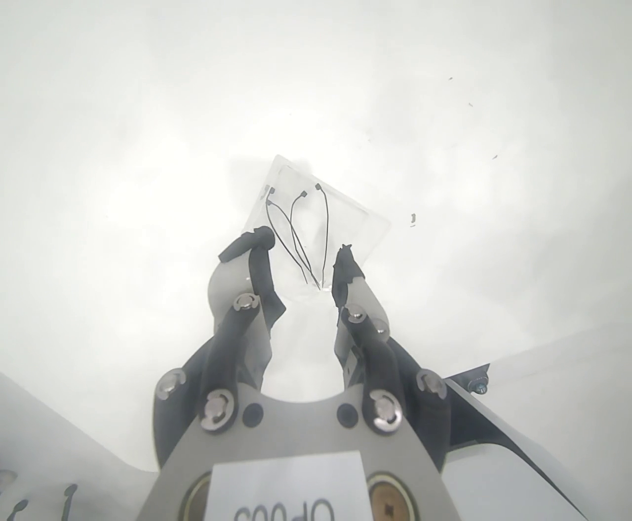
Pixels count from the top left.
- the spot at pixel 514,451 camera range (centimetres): 29.2
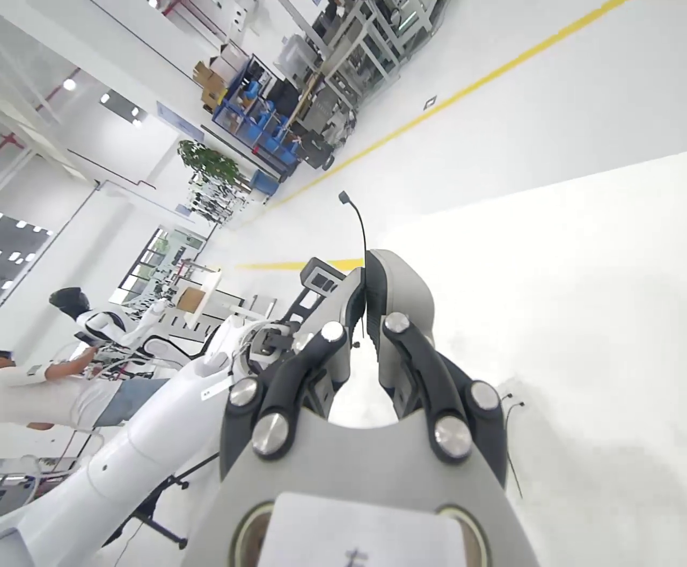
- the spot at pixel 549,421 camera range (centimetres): 25.7
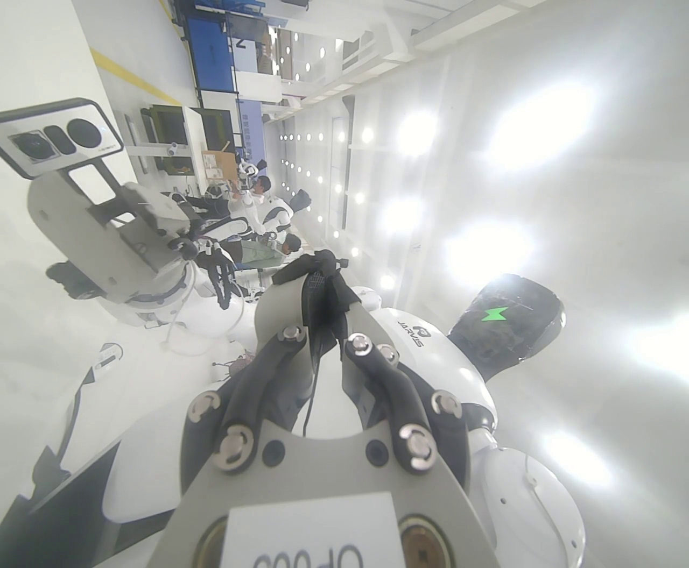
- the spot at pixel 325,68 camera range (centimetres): 475.7
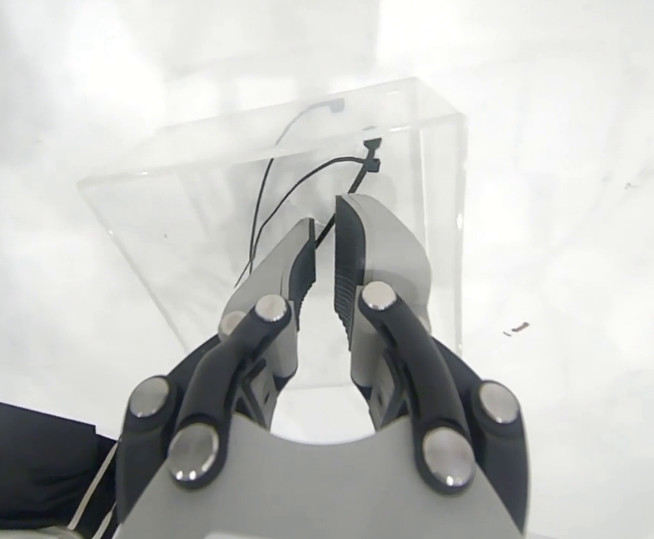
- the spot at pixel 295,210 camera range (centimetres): 13.1
